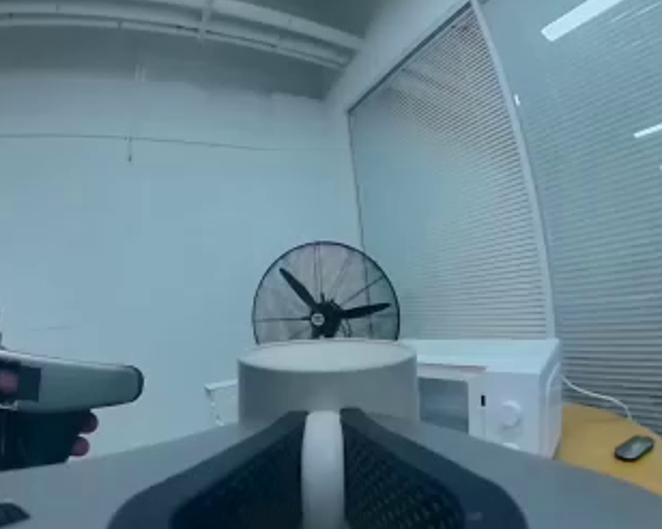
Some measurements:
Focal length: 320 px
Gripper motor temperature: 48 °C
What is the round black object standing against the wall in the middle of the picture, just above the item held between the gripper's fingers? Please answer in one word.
Fan
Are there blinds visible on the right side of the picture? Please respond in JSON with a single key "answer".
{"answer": "yes"}
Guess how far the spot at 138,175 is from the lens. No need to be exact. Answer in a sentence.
It's about 5 ft away.
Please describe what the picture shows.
A gripper holds a white cup by its handle in a room with a black fan, a white microwave, pale walls and windows fitted with blinds, while part of another device and some fingertips appear at the left.
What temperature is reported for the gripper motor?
The gripper motor temperature is reported as 48 °C.
